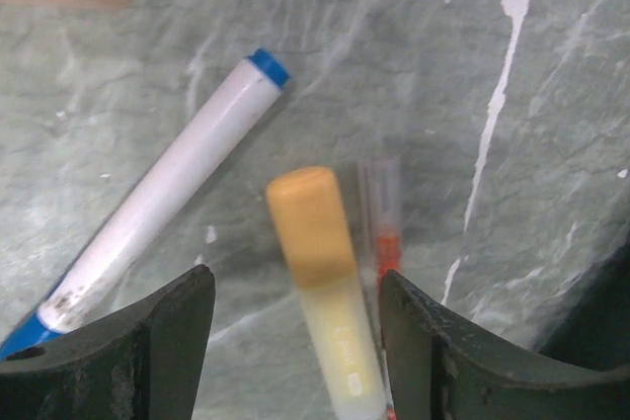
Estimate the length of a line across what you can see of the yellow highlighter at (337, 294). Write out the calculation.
Actual span ≈ 2.3 cm
Edge pixels: (301, 304), (361, 289)
Span in the image = √((361 − 301)² + (304 − 289)²) = 62 px
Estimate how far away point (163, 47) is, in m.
0.133
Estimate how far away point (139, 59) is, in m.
0.133
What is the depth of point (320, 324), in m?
0.163
